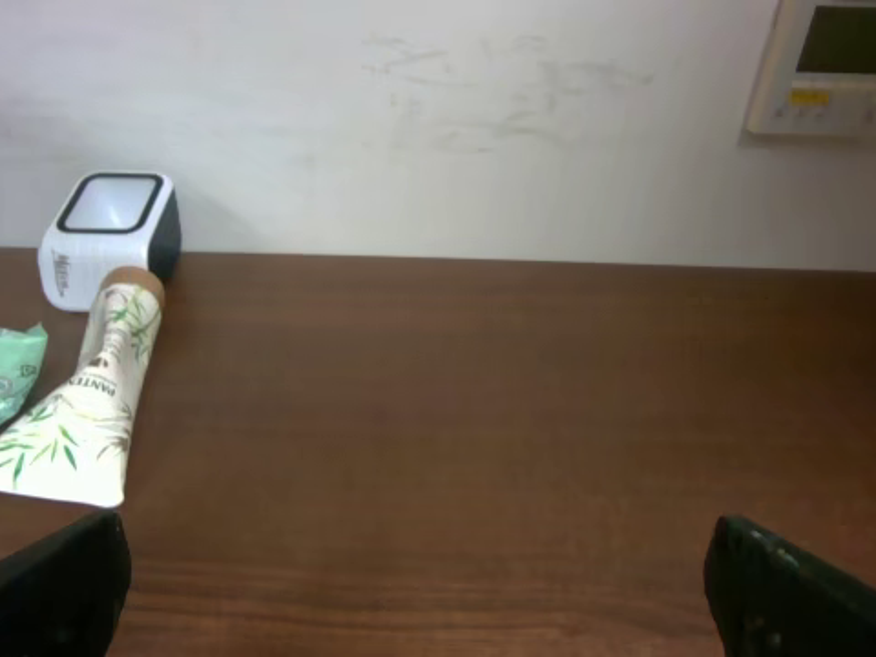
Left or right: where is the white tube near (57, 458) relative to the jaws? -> Left.
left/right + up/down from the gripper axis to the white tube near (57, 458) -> Go 7.4 inches to the left and 4.8 inches down.
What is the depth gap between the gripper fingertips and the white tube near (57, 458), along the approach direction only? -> Something like 7.1 inches.
